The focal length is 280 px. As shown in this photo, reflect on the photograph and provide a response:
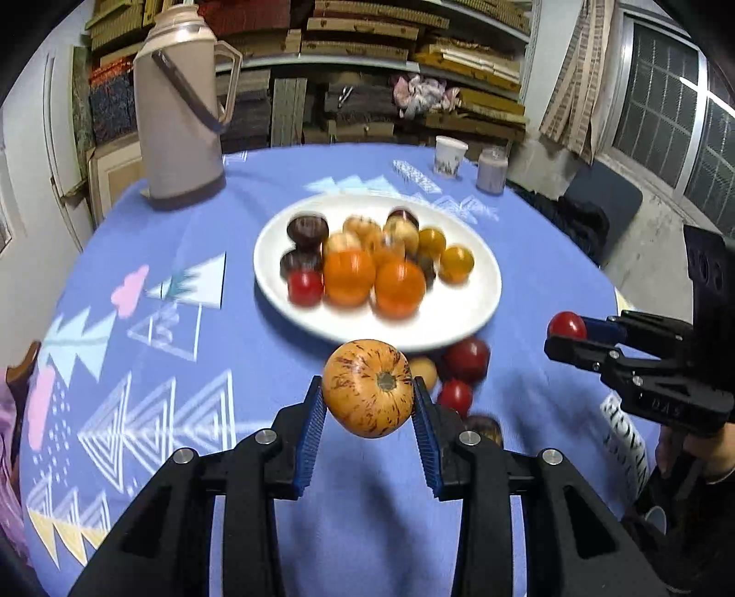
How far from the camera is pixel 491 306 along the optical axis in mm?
244

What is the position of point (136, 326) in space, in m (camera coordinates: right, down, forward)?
(-0.243, 0.014, 0.222)

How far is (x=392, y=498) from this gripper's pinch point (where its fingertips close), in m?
0.09

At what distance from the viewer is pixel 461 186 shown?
0.54m

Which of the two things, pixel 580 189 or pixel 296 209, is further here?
pixel 580 189

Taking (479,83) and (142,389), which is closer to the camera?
(142,389)

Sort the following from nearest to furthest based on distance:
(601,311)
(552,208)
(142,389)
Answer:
1. (142,389)
2. (601,311)
3. (552,208)

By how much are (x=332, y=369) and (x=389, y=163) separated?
606 millimetres

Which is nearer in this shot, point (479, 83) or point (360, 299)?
point (360, 299)

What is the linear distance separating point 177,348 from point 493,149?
2.156 feet

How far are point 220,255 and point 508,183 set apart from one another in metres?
1.77

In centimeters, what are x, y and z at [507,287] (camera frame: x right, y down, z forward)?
(17.4, -3.2, 32.3)

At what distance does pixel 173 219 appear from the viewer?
1.191ft

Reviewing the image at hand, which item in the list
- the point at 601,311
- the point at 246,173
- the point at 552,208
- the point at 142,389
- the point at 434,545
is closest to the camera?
the point at 434,545

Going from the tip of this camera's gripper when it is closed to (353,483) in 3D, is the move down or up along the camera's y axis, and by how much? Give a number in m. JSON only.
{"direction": "down", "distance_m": 0.079}

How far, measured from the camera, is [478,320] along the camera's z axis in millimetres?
232

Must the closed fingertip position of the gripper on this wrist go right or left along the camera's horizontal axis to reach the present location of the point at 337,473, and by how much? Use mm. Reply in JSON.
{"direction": "left", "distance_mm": 21}

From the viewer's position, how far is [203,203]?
40.1 centimetres

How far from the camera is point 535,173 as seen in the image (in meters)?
1.42

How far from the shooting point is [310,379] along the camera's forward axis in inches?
8.44

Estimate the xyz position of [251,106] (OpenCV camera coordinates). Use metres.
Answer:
(-0.568, -0.999, 1.013)

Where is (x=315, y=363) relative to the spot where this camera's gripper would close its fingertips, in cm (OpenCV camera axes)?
(-4.3, 0.7, 9.4)

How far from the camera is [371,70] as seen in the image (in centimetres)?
106.8

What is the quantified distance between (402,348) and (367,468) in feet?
0.29

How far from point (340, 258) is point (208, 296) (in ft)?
0.48

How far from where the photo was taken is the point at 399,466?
0.17 metres

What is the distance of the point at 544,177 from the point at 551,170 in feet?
0.23
